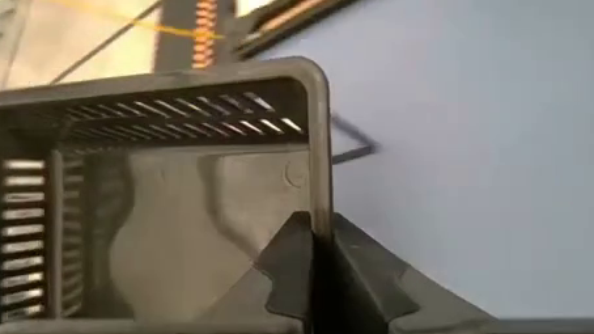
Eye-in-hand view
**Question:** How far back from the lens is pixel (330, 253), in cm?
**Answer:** 9.3 centimeters

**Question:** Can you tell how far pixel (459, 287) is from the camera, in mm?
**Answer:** 398 millimeters

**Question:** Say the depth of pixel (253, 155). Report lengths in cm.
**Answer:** 16.5 centimeters

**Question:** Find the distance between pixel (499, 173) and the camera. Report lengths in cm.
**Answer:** 40.5 centimeters

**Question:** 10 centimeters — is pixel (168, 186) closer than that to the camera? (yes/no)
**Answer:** No

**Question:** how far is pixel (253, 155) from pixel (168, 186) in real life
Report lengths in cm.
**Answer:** 4.0 centimeters

